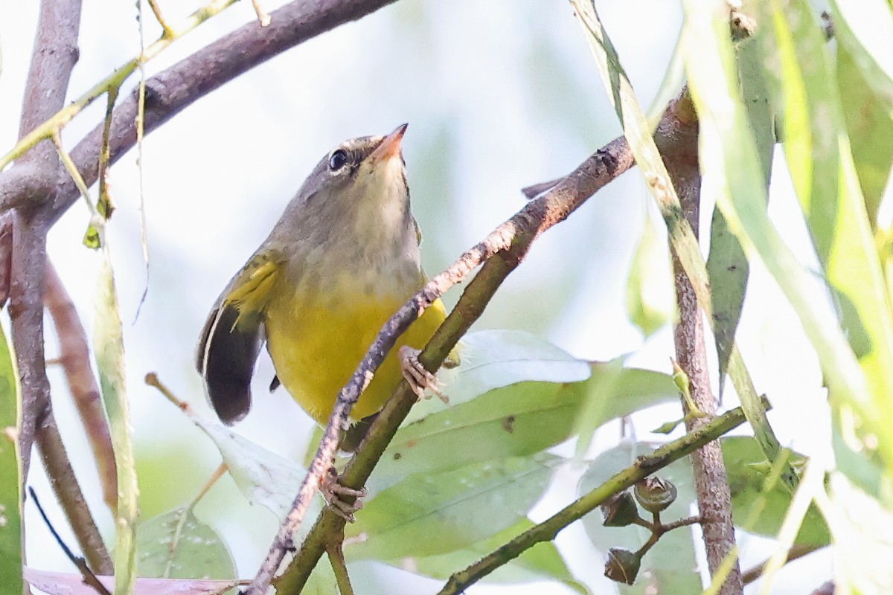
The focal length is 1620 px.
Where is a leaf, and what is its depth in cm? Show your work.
Position in the image: (517, 420)
Edge pixels: (370, 479), (667, 377)
Size in pixels = √((667 − 370)² + (479 − 377)²) = 314 px
Actual size ≈ 7.1 cm
Depth = focal length × actual size ÷ size in pixels = 1620 × 7.1 ÷ 314 = 36.6 cm
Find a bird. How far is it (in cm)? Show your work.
Position in the image: (327, 290)
Edge pixels: (231, 424), (405, 124)
Size in pixels = √((405 − 231)² + (424 − 124)²) = 347 px
Actual size ≈ 9.5 cm
Depth = focal length × actual size ÷ size in pixels = 1620 × 9.5 ÷ 347 = 44.4 cm
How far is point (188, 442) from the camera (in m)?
0.539
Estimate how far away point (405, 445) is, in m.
0.374
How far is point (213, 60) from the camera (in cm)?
38.7
